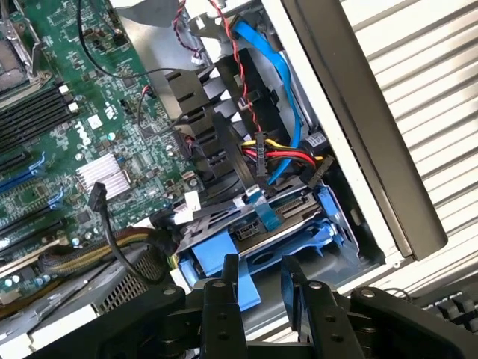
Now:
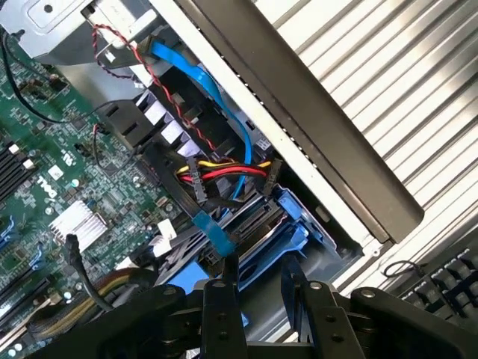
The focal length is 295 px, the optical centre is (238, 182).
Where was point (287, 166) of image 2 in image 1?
[336, 165]
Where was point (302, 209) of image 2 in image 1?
[336, 208]
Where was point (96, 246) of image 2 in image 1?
[114, 201]
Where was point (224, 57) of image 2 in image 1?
[306, 50]
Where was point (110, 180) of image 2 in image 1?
[145, 142]
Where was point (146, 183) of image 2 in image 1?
[177, 154]
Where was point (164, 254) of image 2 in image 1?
[183, 224]
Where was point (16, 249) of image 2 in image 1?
[38, 185]
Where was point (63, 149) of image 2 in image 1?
[107, 101]
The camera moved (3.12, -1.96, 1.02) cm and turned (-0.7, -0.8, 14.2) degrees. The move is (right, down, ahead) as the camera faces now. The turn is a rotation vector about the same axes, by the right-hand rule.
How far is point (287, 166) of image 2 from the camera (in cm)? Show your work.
Same point in image 1: (336, 165)
Lens distortion: small
Without the rotation = (336, 165) rotated by (0.7, 0.8, -14.2) degrees = (333, 137)
Shift in x = 333 - 287 = 46 px
Pixels from centre = 333 - 238 = 95 px
Depth = (focal length * move right - pixels from centre * move ahead) / shift = (295 * 3.12 - 95 * 1.02) / 46 = (920.4 - 96.9) / 46 = 823.5 / 46 = 17.9 cm
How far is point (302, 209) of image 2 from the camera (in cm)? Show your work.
Same point in image 1: (336, 208)
Lens distortion: small
Without the rotation = (336, 208) rotated by (0.7, 0.8, -14.2) degrees = (343, 179)
Shift in x = 343 - 302 = 41 px
Pixels from centre = 343 - 238 = 105 px
Depth = (focal length * move right - pixels from centre * move ahead) / shift = (295 * 3.12 - 105 * 1.02) / 41 = (920.4 - 107.1) / 41 = 813.3 / 41 = 19.8 cm
